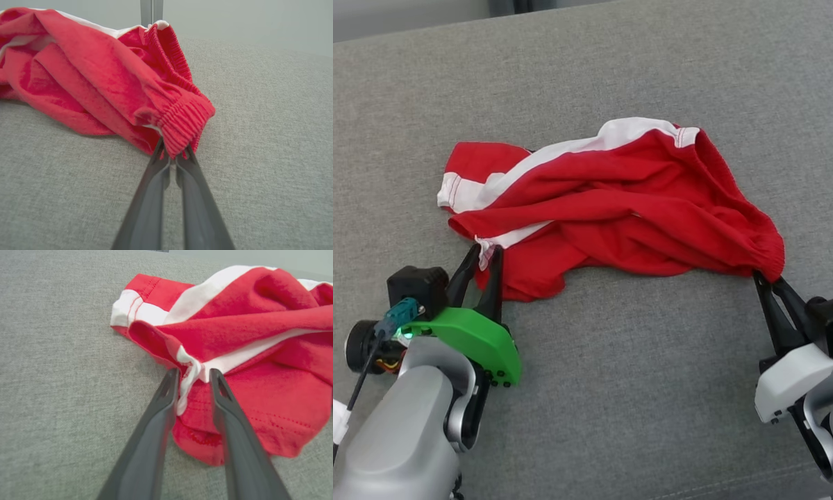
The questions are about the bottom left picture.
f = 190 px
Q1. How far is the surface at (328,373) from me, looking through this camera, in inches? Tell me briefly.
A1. Approximately 3.8 in.

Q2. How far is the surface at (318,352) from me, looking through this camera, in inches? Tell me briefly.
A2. Approximately 3.9 in.

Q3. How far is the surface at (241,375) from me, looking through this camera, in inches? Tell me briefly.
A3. Approximately 4.5 in.

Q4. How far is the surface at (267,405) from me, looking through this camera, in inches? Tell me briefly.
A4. Approximately 3.7 in.

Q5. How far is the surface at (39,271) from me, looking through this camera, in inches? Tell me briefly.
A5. Approximately 6.8 in.

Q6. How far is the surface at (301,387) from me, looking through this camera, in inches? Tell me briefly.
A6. Approximately 3.8 in.

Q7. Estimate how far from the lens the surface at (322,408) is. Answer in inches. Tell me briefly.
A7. About 3.4 in from the camera.

